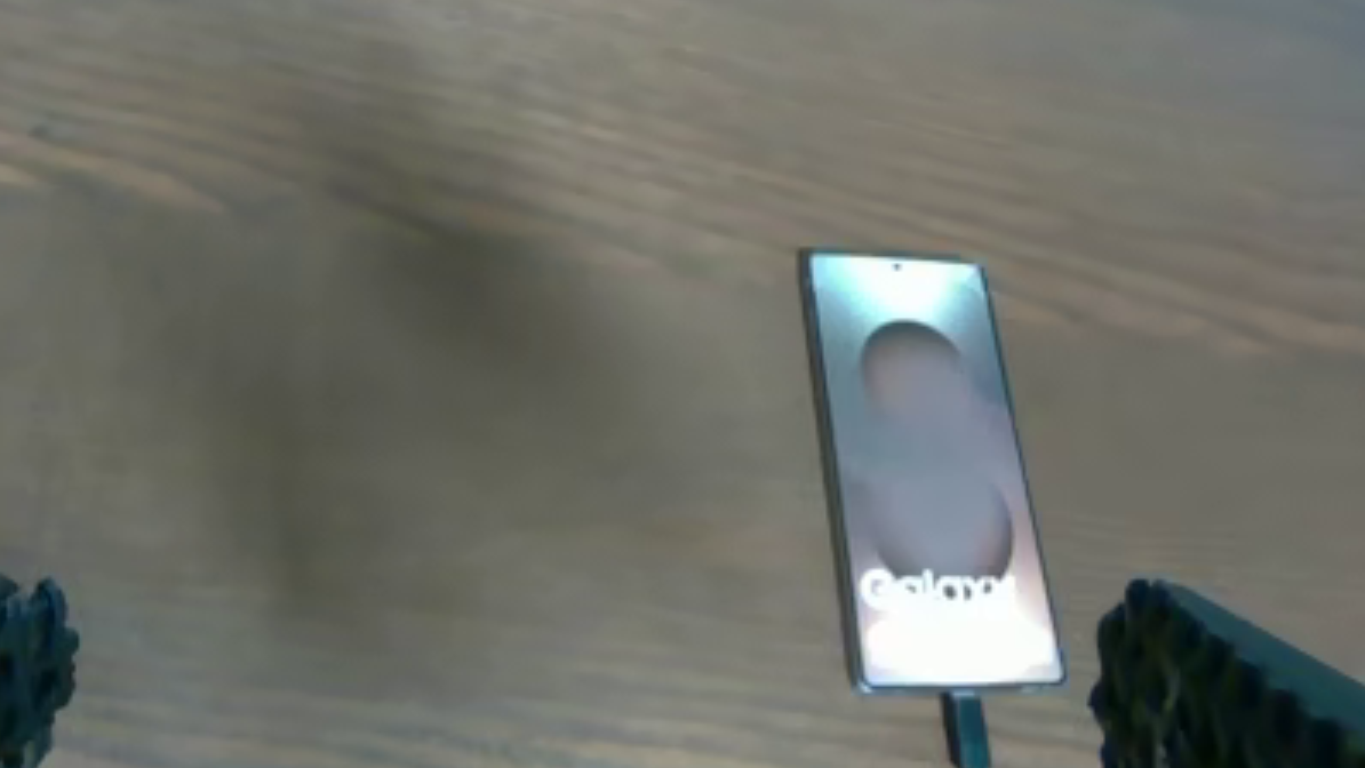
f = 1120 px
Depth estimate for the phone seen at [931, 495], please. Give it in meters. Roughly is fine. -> 0.40m
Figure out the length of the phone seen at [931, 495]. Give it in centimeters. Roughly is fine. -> 16cm
